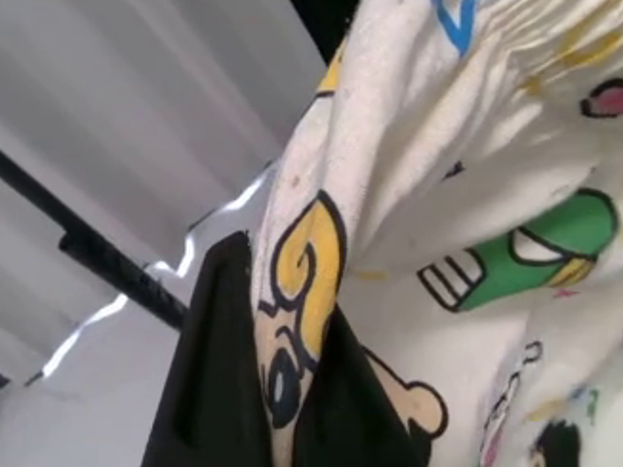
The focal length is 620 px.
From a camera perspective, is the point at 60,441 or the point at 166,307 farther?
the point at 60,441

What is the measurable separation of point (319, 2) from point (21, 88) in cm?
75.5

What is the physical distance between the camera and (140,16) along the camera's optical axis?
125.2 centimetres

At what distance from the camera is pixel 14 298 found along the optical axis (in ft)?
4.92

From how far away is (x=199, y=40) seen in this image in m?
1.33

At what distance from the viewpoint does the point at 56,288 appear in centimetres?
154.3

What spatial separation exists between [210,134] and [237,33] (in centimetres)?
25.0

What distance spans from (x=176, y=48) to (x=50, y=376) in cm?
94.7

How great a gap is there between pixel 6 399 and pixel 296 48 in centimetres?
123.4

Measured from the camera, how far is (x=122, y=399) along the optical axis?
1.46 meters

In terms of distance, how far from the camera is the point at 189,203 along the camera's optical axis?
1596mm

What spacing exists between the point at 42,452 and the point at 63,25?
40.72 inches

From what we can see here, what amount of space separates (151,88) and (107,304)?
0.62 metres

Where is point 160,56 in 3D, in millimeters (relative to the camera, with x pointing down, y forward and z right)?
(-382, 1325, -326)

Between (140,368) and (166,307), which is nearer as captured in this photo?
(166,307)

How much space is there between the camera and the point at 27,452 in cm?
148.7

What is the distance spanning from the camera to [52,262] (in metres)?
1.47

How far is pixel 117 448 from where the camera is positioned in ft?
4.53

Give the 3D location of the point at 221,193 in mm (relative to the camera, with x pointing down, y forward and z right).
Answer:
(-103, 1623, -238)

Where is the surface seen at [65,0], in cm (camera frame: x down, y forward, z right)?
(-44.9, 115.4, -47.2)
